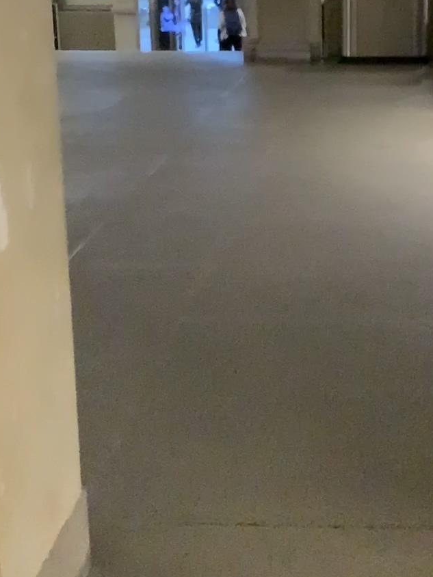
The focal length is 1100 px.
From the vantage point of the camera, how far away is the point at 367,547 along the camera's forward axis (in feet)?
9.57

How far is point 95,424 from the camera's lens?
3.68 meters

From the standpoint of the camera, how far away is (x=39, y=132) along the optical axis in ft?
7.82

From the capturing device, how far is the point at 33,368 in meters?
2.38

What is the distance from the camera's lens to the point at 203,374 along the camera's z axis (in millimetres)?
4062

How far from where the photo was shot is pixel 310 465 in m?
3.36

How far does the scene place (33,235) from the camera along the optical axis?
2.39 metres
